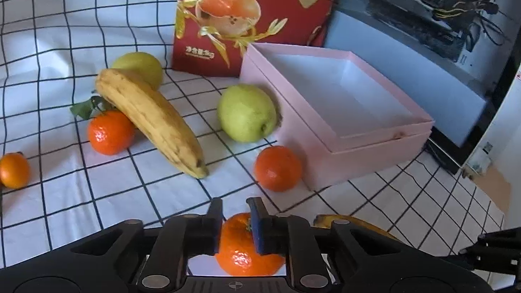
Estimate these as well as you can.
Q1. Turn the photo upside down with a half-turn. Is the leafy mandarin at (110,132) then to the right or left of the green apple?
A1. Right

Q2. To wedge a folded napkin into the gap between the leafy mandarin at (110,132) and the green apple, which side of the green apple should it go against, from the camera's view: right or left?
A2. Left

Q3. The open pink box at (370,149) sits toward which compass direction, east or west, if this photo was taken with the camera level and looking south?
A3. West

